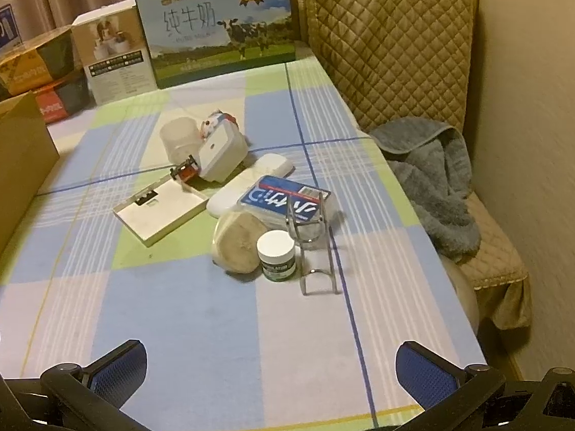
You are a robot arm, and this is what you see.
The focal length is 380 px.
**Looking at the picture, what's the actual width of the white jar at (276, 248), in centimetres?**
2.9 cm

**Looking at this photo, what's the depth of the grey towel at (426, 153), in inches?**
31.2 in

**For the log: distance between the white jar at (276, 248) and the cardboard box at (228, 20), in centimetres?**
51.3 cm

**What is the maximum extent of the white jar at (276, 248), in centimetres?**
4.3 cm

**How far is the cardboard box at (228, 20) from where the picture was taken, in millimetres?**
598 mm

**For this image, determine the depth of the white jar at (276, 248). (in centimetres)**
31.2 cm

